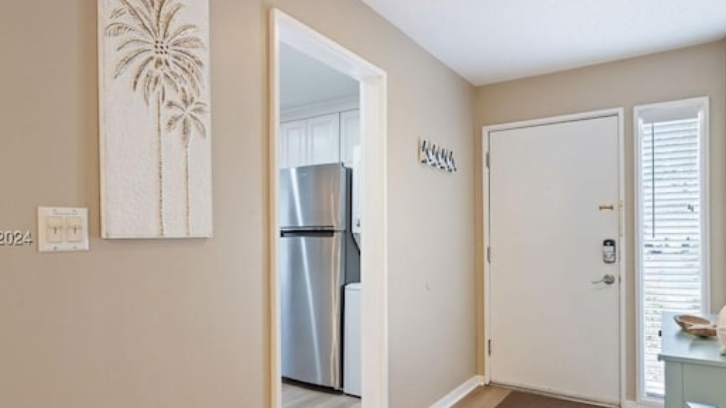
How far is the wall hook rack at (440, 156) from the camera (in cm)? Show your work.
Edges: (418, 150), (455, 162)
True span ≈ 26.9 cm
Span in the image = sqrt((455 - 418)^2 + (162 - 150)^2) = 39 px
Focal length ≈ 470 px
Distance from the camera = focal length * true span / span in the image = 470 * 26.9 / 39 = 324.2 cm
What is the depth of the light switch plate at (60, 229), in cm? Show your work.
Edges: (37, 229), (88, 229)
True span ≈ 13.5 cm
Span in the image = 88 - 37 = 51 px
Distance from the camera = focal length * true span / span in the image = 470 * 13.5 / 51 = 124.4 cm
